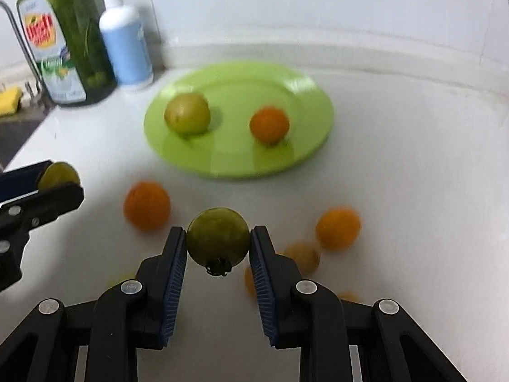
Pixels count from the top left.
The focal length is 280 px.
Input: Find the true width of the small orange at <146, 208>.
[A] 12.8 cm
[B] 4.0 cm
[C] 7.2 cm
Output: B
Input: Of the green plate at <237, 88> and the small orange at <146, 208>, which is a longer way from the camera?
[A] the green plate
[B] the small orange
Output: A
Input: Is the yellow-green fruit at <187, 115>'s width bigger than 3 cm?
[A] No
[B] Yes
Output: B
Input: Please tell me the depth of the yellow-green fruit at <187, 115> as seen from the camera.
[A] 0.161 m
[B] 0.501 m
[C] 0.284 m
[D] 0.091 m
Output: C
